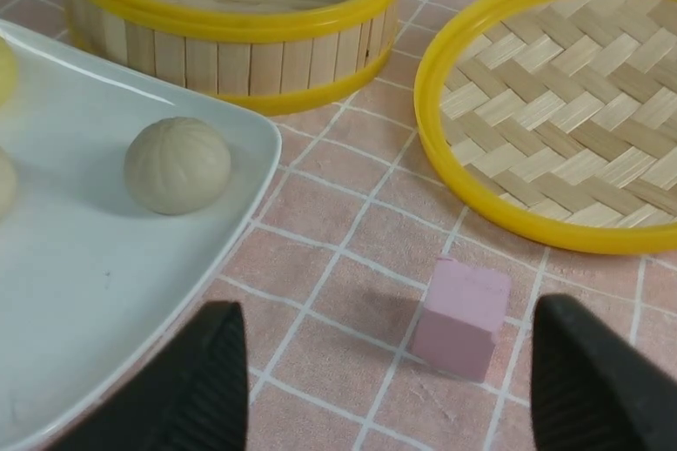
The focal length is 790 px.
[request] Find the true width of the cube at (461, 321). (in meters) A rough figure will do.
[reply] Something like 0.03 m.
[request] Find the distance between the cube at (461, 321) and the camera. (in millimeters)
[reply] 330 mm or so.
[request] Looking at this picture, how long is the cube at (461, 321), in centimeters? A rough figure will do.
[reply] Around 5 cm long.
